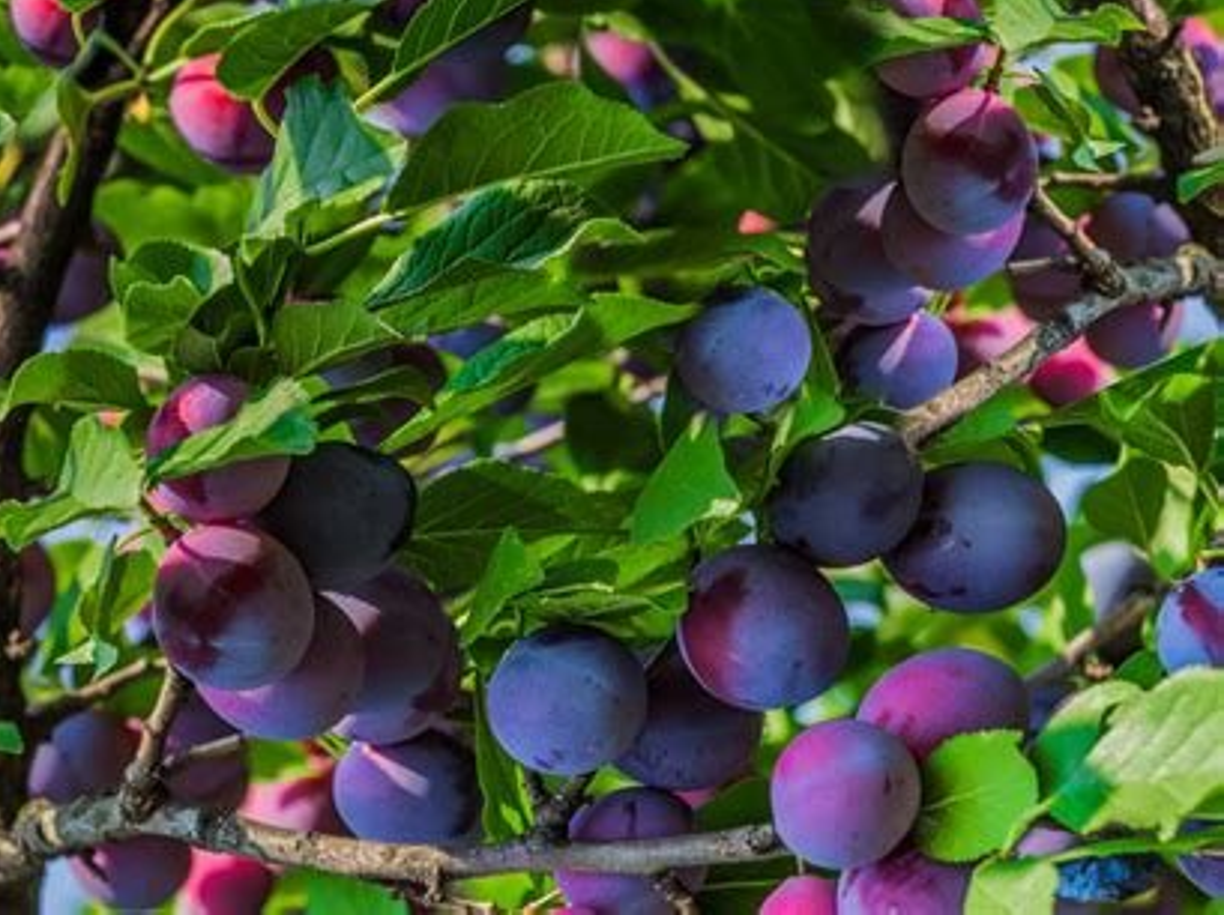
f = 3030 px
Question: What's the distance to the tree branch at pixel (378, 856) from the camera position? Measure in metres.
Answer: 0.734 metres.

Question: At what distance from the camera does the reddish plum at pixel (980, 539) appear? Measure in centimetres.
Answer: 73.1 centimetres.

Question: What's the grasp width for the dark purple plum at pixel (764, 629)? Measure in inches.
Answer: 1.5 inches.

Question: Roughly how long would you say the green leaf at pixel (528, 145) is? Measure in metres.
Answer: 0.065 metres.

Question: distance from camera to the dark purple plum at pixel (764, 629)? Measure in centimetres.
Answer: 69.4 centimetres.

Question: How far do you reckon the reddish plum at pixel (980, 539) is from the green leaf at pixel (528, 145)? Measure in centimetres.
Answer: 14.5 centimetres.

